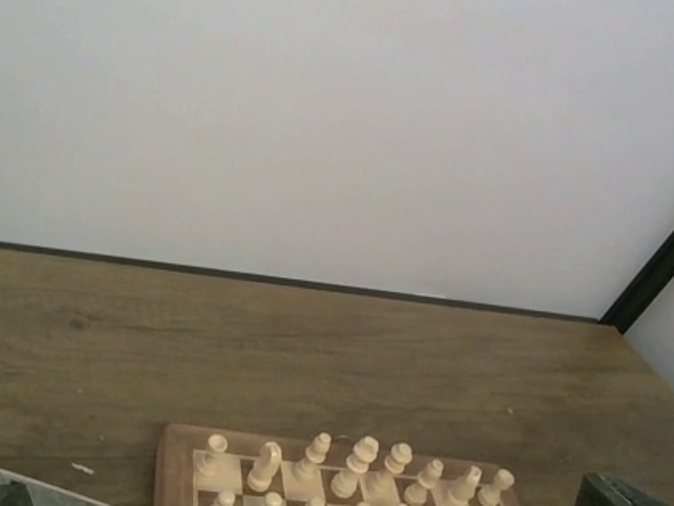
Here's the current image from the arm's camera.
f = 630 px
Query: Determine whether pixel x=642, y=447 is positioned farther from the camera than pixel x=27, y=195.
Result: Yep.
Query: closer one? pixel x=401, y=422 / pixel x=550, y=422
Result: Pixel x=401, y=422.
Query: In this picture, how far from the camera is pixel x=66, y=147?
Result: 0.551 meters.
